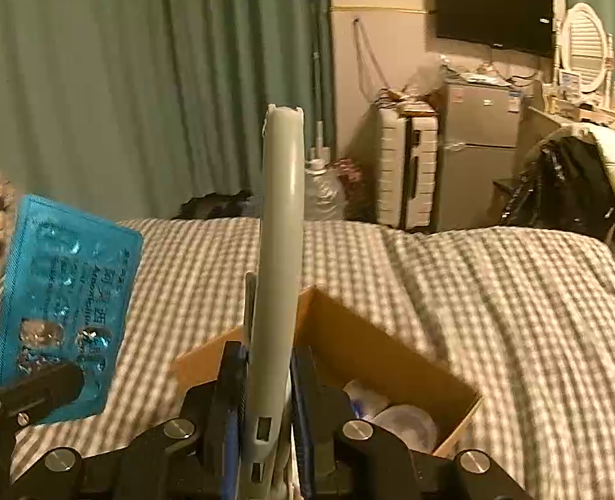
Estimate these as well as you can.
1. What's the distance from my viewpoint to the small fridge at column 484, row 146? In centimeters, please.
~171.6cm
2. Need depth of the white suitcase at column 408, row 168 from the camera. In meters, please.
~1.773m
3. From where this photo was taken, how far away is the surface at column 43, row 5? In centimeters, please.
~88.9cm
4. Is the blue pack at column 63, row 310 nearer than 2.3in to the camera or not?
No
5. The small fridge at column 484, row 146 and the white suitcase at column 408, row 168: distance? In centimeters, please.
~41.0cm
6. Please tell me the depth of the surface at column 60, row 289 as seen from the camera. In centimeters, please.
~13.0cm
